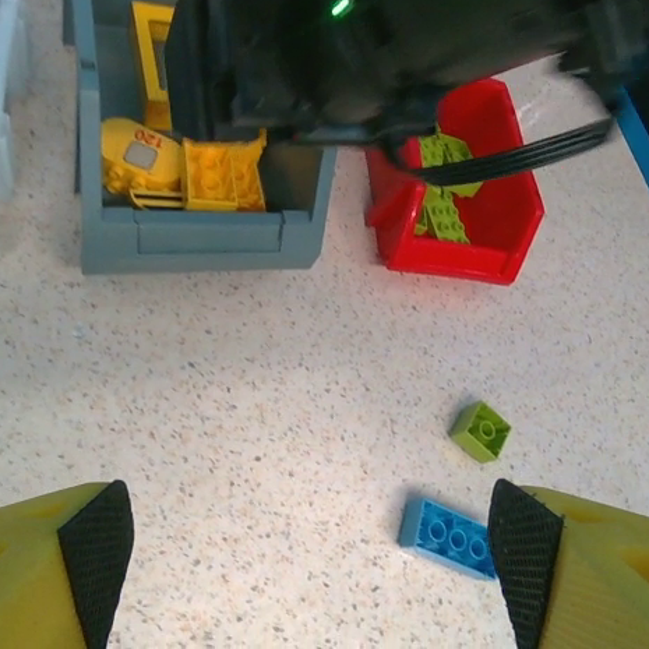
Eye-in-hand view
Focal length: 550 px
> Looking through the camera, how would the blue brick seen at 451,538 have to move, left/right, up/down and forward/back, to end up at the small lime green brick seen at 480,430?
3.2 cm to the right; 6.2 cm up; 4.0 cm forward
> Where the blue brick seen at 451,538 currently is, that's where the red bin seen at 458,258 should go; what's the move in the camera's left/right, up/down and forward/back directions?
2.6 cm to the left; 19.0 cm down; 7.7 cm back
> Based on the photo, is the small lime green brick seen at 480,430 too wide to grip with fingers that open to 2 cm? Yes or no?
Yes
